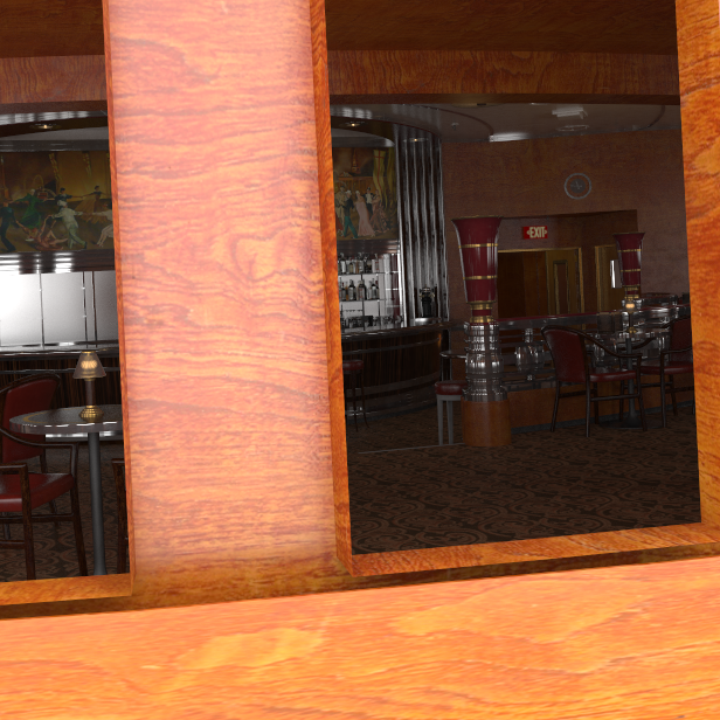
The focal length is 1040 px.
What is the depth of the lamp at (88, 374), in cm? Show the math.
Edges: (91, 350), (86, 422)
Real size ≈ 28.6 cm
Apparent size = √((91 − 86)² + (422 − 350)²) = 72 px
Distance = focal length × real size / apparent size = 1040 × 28.6 / 72 = 413.1 cm
